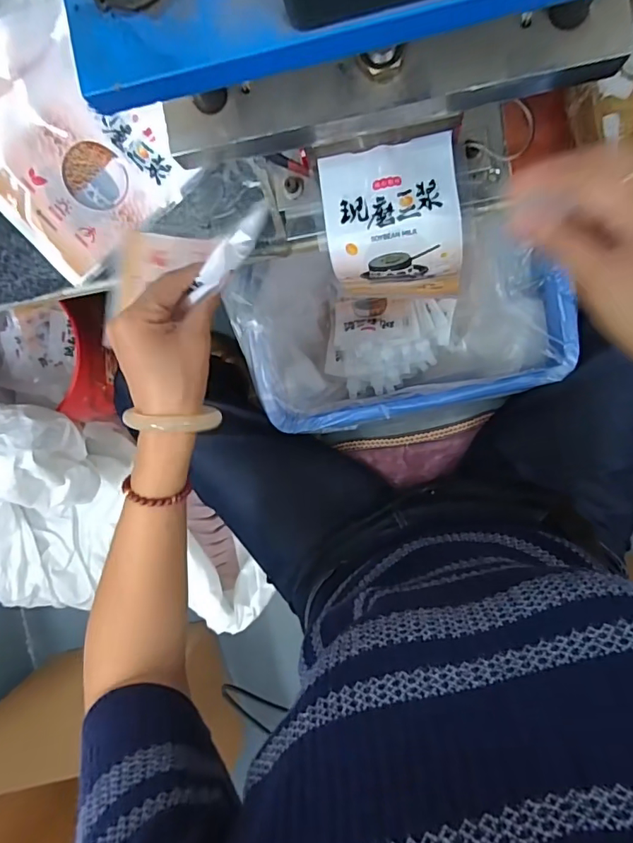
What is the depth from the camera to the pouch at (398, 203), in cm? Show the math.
Edges: (389, 144), (389, 296)
Actual size parallel to the image plane ≈ 11.8 cm
Size in the image = 296 - 144 = 152 px
Focal length ≈ 480 px
Depth = focal length × actual size / size in the image = 480 × 11.8 / 152 = 37.3 cm
